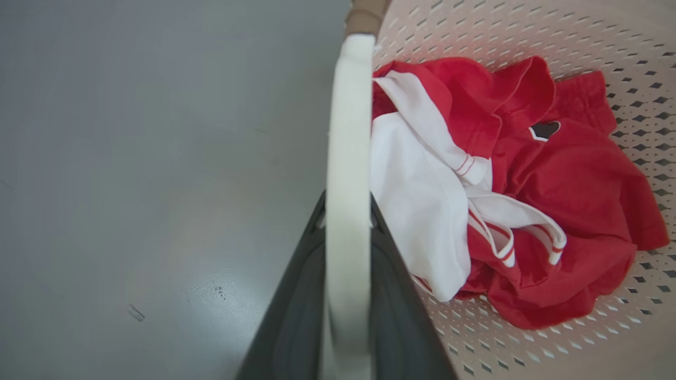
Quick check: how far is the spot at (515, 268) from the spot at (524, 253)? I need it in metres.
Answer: 0.015 metres.
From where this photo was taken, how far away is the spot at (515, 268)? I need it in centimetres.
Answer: 16.0 centimetres.
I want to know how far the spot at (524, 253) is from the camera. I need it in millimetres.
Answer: 167 millimetres.
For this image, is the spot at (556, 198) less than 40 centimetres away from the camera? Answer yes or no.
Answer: Yes.
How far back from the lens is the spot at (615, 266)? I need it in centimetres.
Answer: 18.2 centimetres.
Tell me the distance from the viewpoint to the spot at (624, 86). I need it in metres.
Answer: 0.203 metres.
